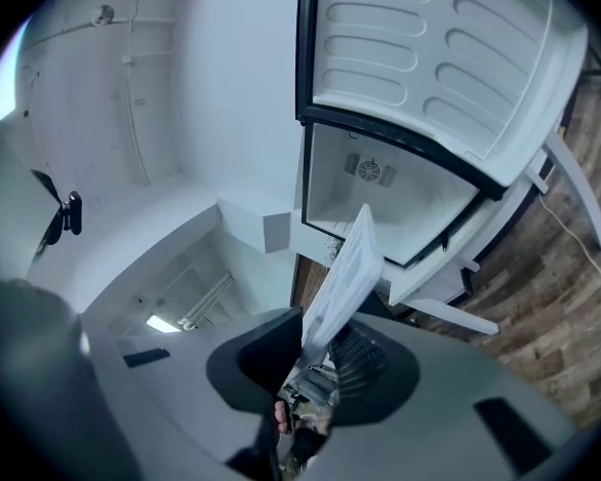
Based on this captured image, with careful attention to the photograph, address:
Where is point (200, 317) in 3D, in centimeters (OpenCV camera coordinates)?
(-202.8, 155.0, 267.9)

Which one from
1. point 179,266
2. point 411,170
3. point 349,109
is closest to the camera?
point 349,109

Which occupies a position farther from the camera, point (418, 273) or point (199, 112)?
point (199, 112)

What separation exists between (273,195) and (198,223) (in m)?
0.70

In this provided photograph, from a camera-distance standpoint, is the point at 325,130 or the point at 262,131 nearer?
the point at 325,130

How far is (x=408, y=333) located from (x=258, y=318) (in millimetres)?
85

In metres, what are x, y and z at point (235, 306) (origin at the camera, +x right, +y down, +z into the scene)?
(-1.802, 1.804, 3.955)

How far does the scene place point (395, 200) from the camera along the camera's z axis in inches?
21.16

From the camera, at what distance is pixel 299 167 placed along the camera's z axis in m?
0.84

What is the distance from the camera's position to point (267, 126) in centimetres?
75.8

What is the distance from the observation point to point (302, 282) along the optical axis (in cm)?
199.5

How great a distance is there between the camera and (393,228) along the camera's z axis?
1.914ft

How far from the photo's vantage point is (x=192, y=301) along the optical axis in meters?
2.57

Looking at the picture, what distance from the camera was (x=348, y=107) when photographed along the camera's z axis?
0.669ft

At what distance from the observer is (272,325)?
0.08 metres

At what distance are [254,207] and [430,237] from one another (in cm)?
101.5

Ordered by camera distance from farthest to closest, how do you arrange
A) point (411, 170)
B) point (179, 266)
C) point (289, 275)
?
point (179, 266) → point (289, 275) → point (411, 170)

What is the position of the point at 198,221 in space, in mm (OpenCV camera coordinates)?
(-853, -157, 1170)

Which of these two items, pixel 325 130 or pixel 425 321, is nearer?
pixel 325 130

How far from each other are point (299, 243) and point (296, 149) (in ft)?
2.30

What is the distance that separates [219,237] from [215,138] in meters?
1.33

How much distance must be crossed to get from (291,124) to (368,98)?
25.97 inches

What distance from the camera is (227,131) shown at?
895 mm
